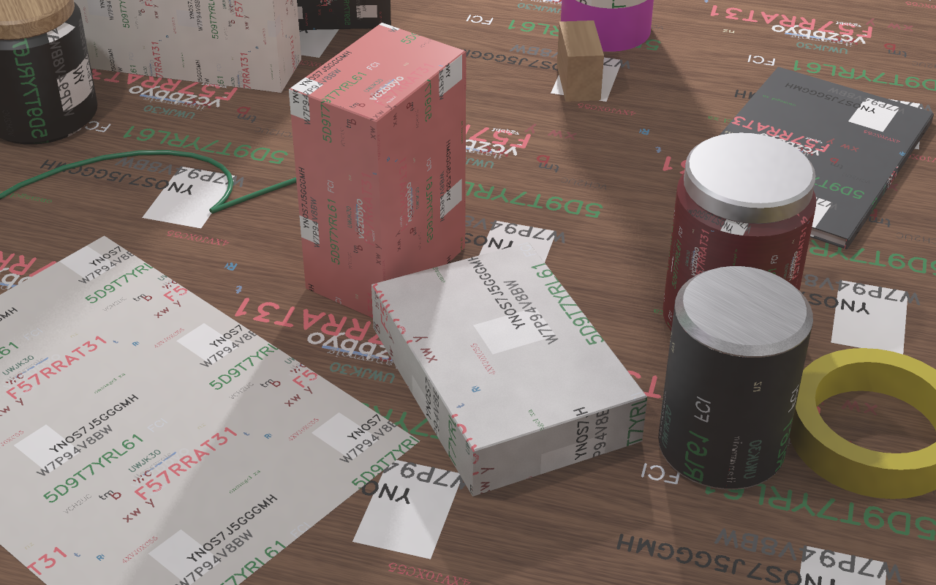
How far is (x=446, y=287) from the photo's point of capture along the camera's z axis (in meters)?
0.913

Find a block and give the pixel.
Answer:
(580, 61)

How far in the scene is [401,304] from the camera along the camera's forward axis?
0.900m

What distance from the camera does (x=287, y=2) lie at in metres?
1.137

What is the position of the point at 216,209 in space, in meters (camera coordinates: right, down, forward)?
(-0.177, -0.058, 1.032)

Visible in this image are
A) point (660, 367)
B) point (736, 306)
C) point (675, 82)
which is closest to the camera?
point (736, 306)

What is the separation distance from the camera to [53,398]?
889mm

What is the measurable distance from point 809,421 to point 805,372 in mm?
42

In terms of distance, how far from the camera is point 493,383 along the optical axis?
2.777 ft

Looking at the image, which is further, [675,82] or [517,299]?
[675,82]

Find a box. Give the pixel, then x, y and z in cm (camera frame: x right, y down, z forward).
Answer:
(506,367), at (2.2, 4.4, 85.7)

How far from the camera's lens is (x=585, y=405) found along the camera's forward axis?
833 mm

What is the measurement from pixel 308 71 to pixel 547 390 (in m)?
0.447

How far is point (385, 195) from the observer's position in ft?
2.900

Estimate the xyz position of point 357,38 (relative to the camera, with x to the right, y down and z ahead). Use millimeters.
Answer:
(-92, -212, 1221)

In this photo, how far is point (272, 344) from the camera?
92.7 cm

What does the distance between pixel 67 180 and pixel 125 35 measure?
0.151 metres

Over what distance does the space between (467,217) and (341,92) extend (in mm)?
192

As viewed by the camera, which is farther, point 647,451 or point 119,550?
point 647,451
